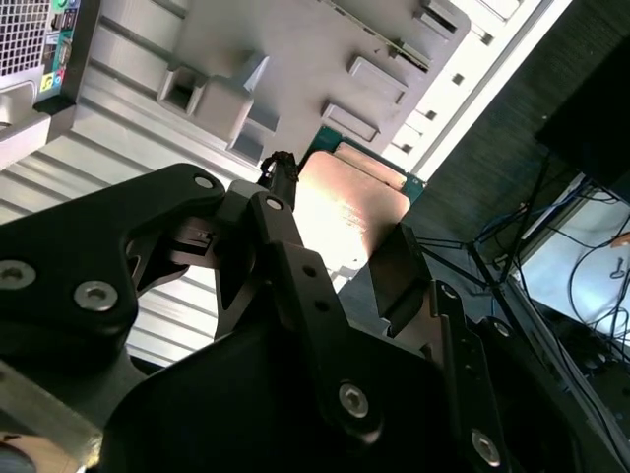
<question>Give an estimate of the distance between the surface at (298,17) and the surface at (134,343). Measure in inches. Tell me briefly.</question>
<answer>The segment joining the surface at (298,17) and the surface at (134,343) has a length of 18.8in.</answer>
<question>Give me the range from the camera to the surface at (384,57). Measure in inches. Tell me briefly.</question>
<answer>Looking through the camera, the surface at (384,57) is about 13.7in away.</answer>
<question>Find the depth of the surface at (298,17). Measure in inches. Tell me briefly.</question>
<answer>The surface at (298,17) appears at a camera distance of 13.1in.</answer>
<question>Is the surface at (308,156) nearer than 9in to the camera or not?</question>
<answer>Yes</answer>
<question>How far away from the viewer does the surface at (134,343) sit? Measure in inches. Tell me briefly.</question>
<answer>The surface at (134,343) sits 21.9in from the camera.</answer>
<question>How far is the surface at (204,310) from me, looking through this camera? Measure in inches. Tell me briefly.</question>
<answer>The distance from the camera to the surface at (204,310) is 20.6in.</answer>
<question>How far is the surface at (401,403) away from the surface at (204,310)? Measure in inches. Tell me briefly.</question>
<answer>As the crow flies, the surface at (401,403) to the surface at (204,310) is 18.9in.</answer>
<question>I wonder if the surface at (409,193) is further away from the camera than the surface at (401,403).</question>
<answer>Yes</answer>
